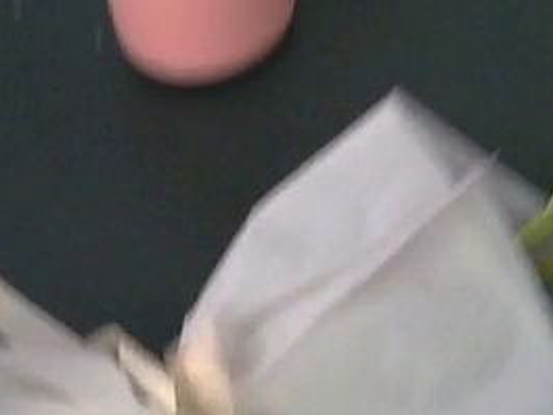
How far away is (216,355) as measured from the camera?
1.228 ft

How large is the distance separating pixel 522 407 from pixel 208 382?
133mm

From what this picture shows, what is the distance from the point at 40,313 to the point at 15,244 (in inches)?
2.25

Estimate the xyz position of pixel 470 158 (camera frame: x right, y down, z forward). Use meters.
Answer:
(0.111, -0.027, 0.504)

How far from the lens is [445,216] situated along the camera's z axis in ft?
1.286

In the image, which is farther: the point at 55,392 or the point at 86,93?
the point at 86,93

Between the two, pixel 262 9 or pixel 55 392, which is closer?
pixel 55 392

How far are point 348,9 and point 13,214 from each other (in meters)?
0.269

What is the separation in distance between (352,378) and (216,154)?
8.15 inches

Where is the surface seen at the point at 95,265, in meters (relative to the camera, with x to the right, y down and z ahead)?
(-0.109, 0.034, 0.484)

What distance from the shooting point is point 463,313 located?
37.2 centimetres

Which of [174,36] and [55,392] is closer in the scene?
[55,392]

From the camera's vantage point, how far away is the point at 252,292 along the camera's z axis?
0.400 m

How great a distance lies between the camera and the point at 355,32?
0.581m

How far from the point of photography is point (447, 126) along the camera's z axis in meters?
0.522

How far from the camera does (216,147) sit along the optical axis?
0.529 m

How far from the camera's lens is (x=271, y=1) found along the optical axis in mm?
538

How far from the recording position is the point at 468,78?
54.4cm

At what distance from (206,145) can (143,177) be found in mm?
45

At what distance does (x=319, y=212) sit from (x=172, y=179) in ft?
0.435

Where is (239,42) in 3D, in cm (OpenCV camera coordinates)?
(-2.5, -10.4, 54.0)
